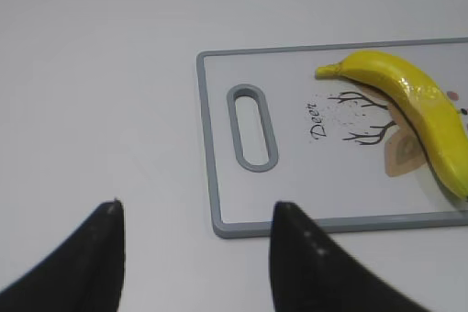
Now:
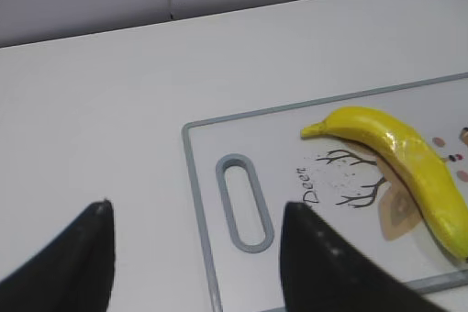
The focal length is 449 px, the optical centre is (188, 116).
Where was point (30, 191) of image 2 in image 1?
[40, 95]
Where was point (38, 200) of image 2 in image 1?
[47, 104]
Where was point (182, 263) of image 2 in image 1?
[184, 175]
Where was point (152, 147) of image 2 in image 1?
[165, 70]
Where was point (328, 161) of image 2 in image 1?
[340, 101]
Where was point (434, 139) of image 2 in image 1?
[449, 93]
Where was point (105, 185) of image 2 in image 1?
[115, 99]
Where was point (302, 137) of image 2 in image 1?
[316, 76]
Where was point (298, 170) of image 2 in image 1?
[309, 105]
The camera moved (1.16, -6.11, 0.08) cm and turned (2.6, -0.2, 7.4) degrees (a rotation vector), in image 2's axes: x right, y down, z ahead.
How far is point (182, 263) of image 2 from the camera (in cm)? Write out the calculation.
Same point in image 1: (184, 175)
Lens distortion: small
Corrected for the turn = (184, 175) rotated by (-2.6, 0.2, -7.4) degrees = (195, 196)
Disparity in y = 196 − 263 = -67 px
Pixels from centre = 196 − 116 = 80 px
Depth = (focal length × move down − pixels from centre × move ahead) ÷ disparity = (449 × (-6.11) − 80 × 0.08) ÷ (-67) = (-2743.39 − 6.4) ÷ (-67) = -2749.79 ÷ (-67) = 41.0 cm
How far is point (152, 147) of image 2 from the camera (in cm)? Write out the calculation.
Same point in image 1: (165, 70)
Lens distortion: small
Corrected for the turn = (165, 70) rotated by (-2.6, 0.2, -7.4) degrees = (162, 94)
Disparity in y = 94 − 147 = -53 px
Pixels from centre = 94 − 116 = -22 px
Depth = (focal length × move down − pixels from centre × move ahead) ÷ disparity = (449 × (-6.11) − (-22) × 0.08) ÷ (-53) = (-2743.39 − (-1.76)) ÷ (-53) = -2741.63 ÷ (-53) = 51.7 cm
